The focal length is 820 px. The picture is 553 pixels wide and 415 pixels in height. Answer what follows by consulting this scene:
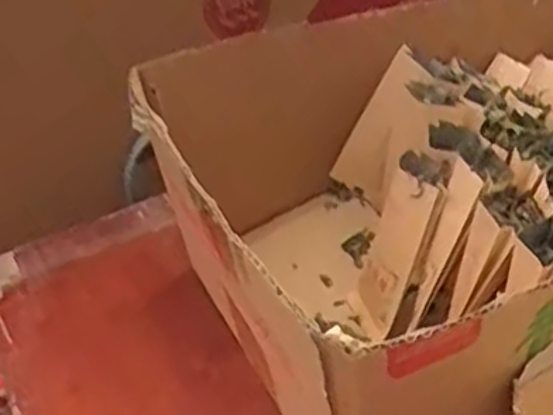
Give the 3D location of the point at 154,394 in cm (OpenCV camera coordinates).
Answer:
(-6.9, 10.9, 48.1)

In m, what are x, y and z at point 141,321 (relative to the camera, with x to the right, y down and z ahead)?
(-0.082, 0.072, 0.523)

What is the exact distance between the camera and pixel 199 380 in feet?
1.582

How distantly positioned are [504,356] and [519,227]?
2.27 inches

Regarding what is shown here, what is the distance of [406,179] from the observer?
1.349 ft

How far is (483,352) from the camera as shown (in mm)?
334

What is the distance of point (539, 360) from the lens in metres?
0.353

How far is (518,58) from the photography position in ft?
1.824

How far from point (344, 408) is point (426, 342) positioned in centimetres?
4.3

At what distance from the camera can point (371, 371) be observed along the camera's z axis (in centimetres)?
31.4

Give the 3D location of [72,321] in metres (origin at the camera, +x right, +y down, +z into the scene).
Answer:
(-0.126, 0.072, 0.532)

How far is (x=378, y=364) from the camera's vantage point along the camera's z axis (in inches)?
12.29

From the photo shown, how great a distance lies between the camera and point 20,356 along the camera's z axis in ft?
1.741

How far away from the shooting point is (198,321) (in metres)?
0.509
